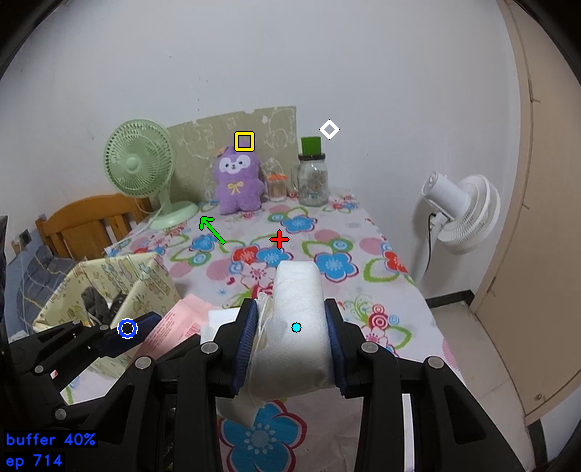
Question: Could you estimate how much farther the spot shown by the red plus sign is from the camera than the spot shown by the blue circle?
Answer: About 349 millimetres.

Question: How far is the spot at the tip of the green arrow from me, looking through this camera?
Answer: It's 603 millimetres away.

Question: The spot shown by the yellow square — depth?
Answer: Depth: 627 millimetres.

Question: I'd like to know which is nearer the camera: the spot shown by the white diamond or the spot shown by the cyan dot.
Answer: the spot shown by the cyan dot

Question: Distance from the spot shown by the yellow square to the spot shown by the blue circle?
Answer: 642 millimetres

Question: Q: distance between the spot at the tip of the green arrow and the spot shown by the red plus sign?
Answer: Best guess: 275 millimetres.

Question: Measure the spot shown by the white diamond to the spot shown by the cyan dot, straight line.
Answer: Around 673 millimetres, point to point.

